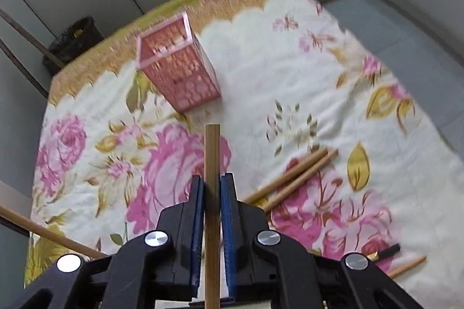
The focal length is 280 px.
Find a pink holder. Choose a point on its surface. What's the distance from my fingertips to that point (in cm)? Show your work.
Where the fingertips would meet: at (214, 193), depth ≈ 12.9 cm
Pink holder: at (179, 67), depth ≈ 33.9 cm
Ahead = object depth − fingertip depth = 33.9 − 12.9 = 21.0 cm
Right of the fingertips ≈ -4.1 cm
Down from the fingertips ≈ -9.5 cm
Straight-line distance = √(ahead² + right² + down²) = √(21.0² + (-4.1)² + (-9.5)²) = 23.4 cm
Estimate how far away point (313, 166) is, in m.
0.267
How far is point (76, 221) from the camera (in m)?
0.351
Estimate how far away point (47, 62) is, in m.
0.898
